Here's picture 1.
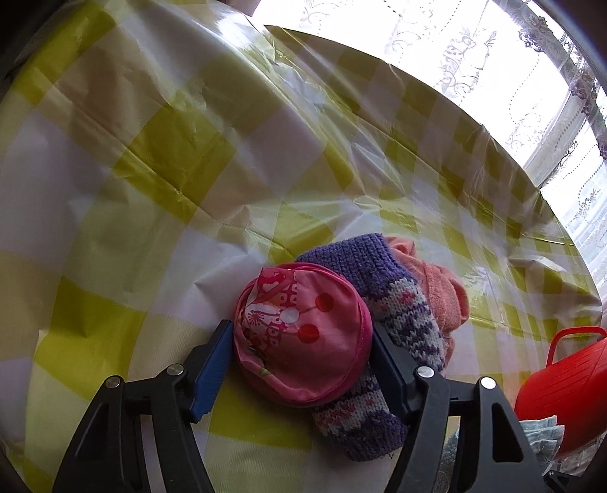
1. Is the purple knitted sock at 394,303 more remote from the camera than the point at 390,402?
Yes.
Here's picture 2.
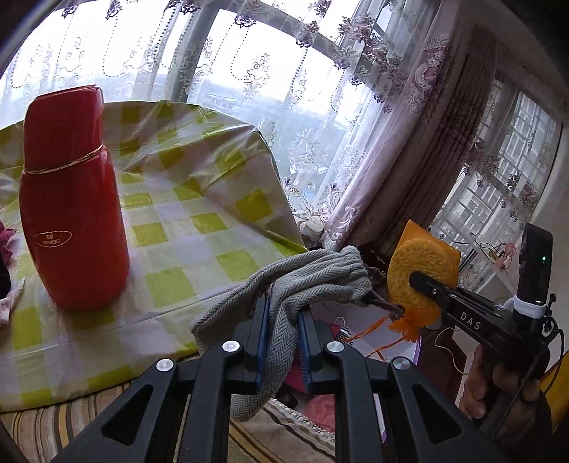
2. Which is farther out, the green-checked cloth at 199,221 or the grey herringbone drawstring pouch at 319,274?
The green-checked cloth.
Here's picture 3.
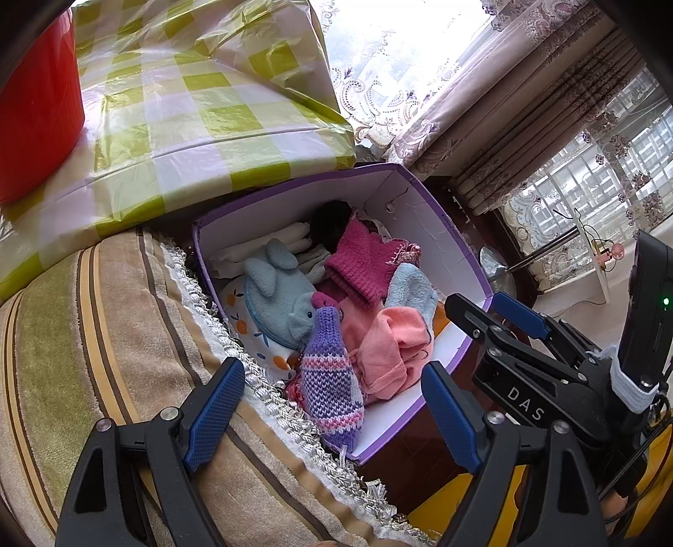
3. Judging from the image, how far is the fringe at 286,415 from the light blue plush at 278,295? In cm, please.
15 cm.
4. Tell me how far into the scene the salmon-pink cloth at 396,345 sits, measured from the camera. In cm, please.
25 cm.
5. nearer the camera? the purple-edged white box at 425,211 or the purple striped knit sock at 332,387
The purple striped knit sock.
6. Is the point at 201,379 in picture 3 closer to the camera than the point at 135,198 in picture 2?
Yes.
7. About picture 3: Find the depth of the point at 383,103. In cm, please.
90 cm.
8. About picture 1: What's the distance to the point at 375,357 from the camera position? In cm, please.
10 cm.
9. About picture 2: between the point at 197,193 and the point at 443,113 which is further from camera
The point at 443,113.
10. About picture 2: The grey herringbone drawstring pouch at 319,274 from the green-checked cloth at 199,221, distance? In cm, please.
32 cm.
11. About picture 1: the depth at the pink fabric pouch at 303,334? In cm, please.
10 cm.
